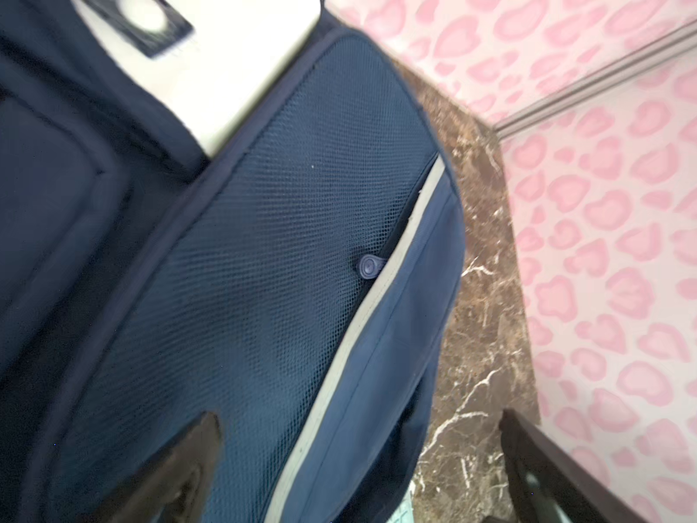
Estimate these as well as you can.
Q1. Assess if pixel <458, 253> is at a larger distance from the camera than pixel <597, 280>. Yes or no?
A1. no

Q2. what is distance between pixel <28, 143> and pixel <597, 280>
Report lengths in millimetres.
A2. Straight line: 761 millimeters.

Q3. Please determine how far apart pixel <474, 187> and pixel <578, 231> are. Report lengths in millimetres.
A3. I get 258 millimeters.

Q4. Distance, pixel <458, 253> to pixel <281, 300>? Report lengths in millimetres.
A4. ~154 millimeters

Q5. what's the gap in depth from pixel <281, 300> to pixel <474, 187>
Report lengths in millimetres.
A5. Around 407 millimeters, I think.

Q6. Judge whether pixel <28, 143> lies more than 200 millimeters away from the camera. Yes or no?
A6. no

